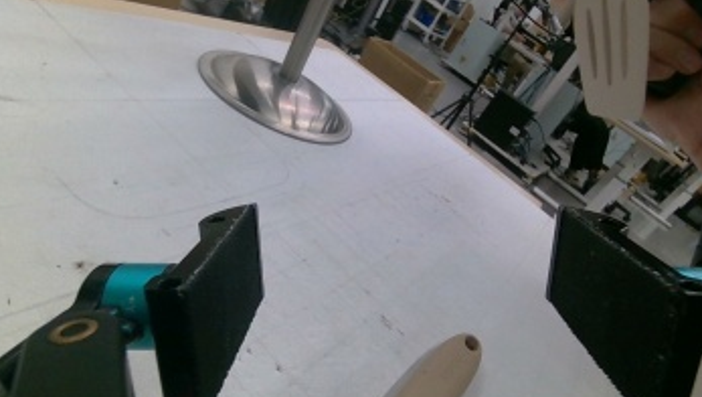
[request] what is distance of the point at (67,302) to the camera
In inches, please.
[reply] Around 6.4in.
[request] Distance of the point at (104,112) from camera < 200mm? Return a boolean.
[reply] False
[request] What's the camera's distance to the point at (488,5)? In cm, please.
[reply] Maybe 458.9cm.
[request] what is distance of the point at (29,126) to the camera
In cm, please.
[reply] It's roughly 22.4cm from the lens.
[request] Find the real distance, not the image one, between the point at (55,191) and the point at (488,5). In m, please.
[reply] Around 5.075m.
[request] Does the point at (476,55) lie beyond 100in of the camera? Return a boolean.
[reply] True
